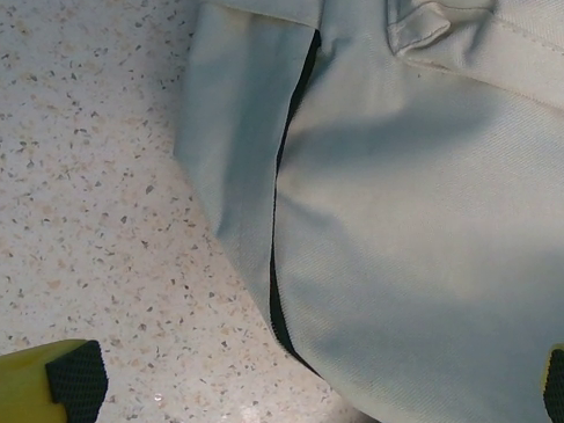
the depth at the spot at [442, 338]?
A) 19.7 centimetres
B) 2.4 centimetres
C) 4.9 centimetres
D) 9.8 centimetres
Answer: A
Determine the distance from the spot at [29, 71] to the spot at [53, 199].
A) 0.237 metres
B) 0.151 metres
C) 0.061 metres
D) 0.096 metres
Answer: C
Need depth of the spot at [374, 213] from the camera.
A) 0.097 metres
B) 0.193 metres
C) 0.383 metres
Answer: B
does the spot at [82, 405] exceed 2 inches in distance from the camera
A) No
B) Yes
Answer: B
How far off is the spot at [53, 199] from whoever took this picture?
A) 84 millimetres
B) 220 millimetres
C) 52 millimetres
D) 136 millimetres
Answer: B
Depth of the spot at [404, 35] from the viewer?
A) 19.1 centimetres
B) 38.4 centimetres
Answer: A
